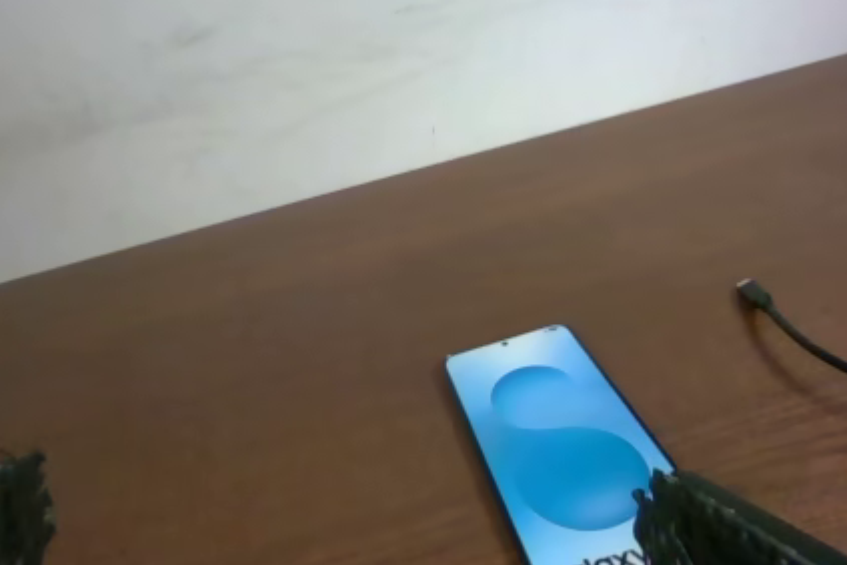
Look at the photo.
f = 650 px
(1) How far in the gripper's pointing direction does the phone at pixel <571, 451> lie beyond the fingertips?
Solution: It's 161 mm.
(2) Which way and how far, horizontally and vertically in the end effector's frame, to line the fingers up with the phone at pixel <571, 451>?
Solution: The gripper should go 99 mm right and 135 mm down.
